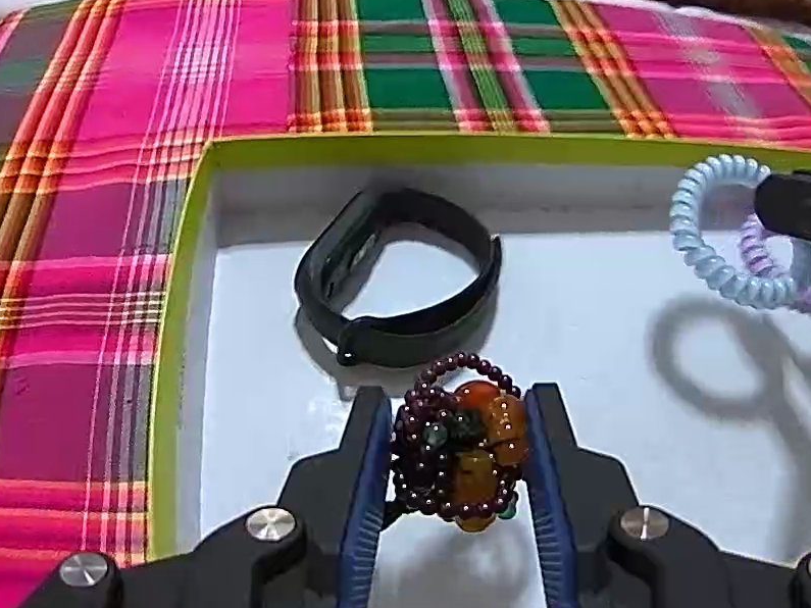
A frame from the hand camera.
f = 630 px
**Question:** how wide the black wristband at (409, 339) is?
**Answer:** 2.1 inches

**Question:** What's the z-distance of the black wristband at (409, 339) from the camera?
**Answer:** 6.6 inches

